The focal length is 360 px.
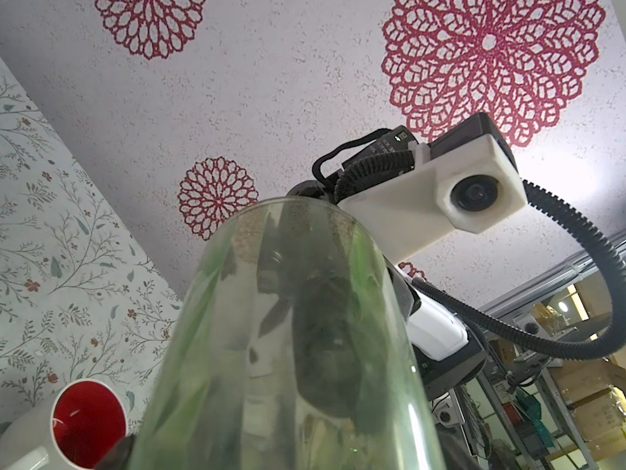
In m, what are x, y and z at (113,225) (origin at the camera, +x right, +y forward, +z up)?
(-0.377, 0.660, 0.016)

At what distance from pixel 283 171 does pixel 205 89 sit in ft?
0.679

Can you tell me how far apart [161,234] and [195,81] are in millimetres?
300

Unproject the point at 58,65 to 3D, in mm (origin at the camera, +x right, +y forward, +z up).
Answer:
(-495, 680, 307)

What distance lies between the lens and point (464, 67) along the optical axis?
68.8 cm

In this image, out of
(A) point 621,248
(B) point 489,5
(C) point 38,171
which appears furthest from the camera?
(A) point 621,248

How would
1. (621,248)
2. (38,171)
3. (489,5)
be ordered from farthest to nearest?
(621,248) → (489,5) → (38,171)

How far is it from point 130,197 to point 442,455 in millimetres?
791

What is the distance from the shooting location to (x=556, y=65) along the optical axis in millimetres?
687

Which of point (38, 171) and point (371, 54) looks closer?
point (38, 171)

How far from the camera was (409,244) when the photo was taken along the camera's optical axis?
0.211 meters

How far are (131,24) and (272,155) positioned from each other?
339mm

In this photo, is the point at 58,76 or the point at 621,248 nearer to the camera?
the point at 58,76

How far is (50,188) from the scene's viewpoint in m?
0.559

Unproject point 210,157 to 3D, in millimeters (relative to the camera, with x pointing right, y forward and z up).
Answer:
(-212, 726, 145)

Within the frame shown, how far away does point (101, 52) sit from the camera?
0.675m

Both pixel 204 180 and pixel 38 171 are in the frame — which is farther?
pixel 204 180

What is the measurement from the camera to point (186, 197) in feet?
2.447

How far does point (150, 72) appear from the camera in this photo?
68.5 centimetres

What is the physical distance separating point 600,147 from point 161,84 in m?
0.844

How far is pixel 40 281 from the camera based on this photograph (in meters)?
0.455

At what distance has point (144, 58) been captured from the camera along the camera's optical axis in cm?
67.8

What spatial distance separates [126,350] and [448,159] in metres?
0.530
